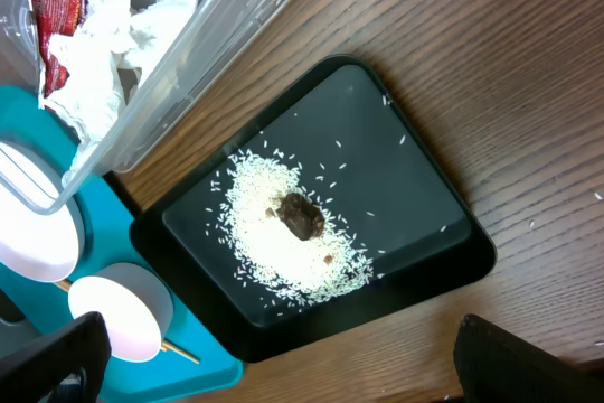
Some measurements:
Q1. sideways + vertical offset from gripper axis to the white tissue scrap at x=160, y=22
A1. 8.8 cm left, then 7.9 cm up

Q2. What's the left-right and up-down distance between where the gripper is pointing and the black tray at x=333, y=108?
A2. 3.9 cm right, then 2.1 cm up

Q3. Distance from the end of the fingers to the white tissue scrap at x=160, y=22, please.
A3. 24.8 cm

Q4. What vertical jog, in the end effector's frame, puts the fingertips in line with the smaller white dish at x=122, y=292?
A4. 16.9 cm down

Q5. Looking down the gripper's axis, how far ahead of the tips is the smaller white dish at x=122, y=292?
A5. 22.5 cm

